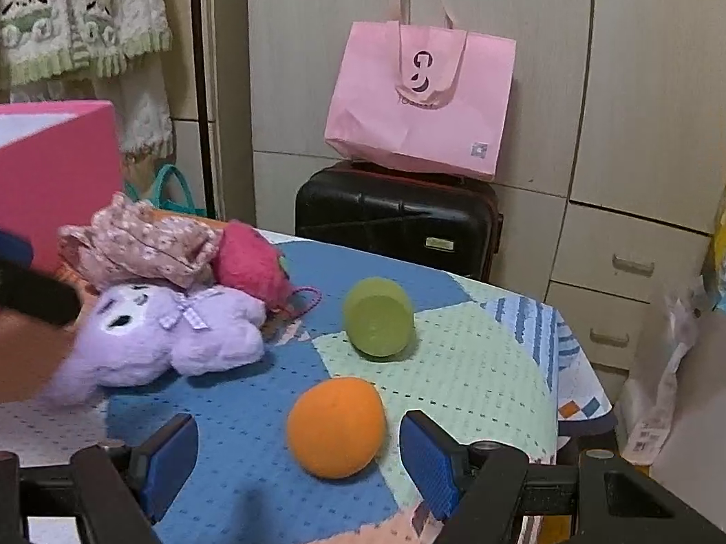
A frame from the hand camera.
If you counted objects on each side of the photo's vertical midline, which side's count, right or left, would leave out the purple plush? right
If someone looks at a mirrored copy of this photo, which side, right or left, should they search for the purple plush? right
